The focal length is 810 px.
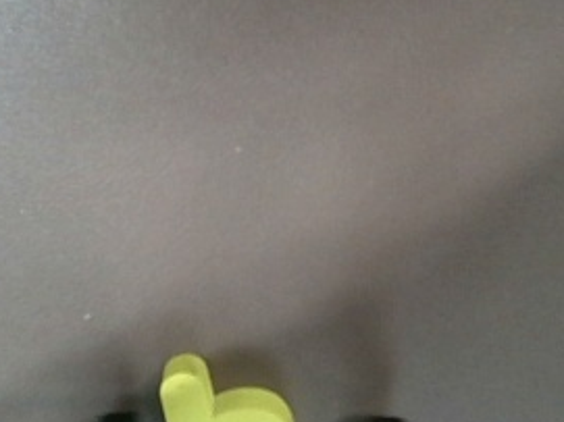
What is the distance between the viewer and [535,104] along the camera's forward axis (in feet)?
0.467

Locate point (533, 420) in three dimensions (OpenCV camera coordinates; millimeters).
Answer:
(51, 42, 163)

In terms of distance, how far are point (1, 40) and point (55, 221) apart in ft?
0.110

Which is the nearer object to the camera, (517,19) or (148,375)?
(517,19)

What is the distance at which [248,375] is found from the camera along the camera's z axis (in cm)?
15.9

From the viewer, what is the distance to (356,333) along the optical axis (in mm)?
156

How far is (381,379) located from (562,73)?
0.068 metres

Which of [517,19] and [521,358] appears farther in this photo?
[521,358]

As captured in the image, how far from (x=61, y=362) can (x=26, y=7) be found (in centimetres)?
6.7

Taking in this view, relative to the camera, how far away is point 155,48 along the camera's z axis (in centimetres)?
13.9

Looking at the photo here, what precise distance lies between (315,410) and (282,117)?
2.34 inches

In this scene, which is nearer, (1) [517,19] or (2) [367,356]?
(1) [517,19]

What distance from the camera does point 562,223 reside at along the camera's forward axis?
150 mm

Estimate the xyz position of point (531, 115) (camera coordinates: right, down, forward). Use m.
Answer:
(0.045, -0.017, 0.143)

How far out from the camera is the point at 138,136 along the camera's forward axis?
5.64 inches

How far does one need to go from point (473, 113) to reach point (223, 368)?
0.068 m

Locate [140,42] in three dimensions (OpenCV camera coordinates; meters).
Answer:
(-0.024, -0.029, 0.138)

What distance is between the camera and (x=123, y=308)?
6.06 inches

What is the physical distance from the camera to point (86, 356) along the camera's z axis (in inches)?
6.18

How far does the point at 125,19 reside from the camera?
0.137 m

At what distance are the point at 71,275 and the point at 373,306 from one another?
0.057m
